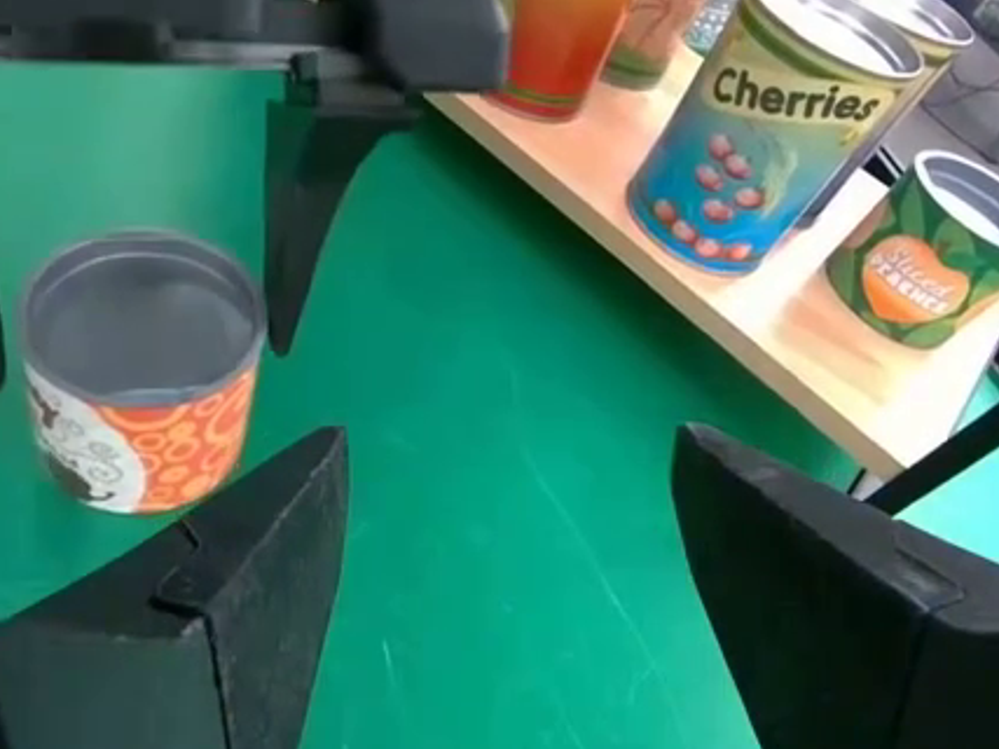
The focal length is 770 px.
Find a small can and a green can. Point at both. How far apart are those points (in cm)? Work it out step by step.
Small can: at (660, 22), depth ≈ 36.9 cm
Green can: at (958, 237), depth ≈ 28.6 cm
Offset in the image plane ≈ 14.6 cm
Depth offset = 36.9 − 28.6 = 8.3 cm
Straight-line distance = √(offset in the image plane² + depth offset²) = √(14.6² + 8.3²) = 16.8 cm
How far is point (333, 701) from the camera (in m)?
0.21
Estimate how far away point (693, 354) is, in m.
0.35
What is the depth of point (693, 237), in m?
0.30
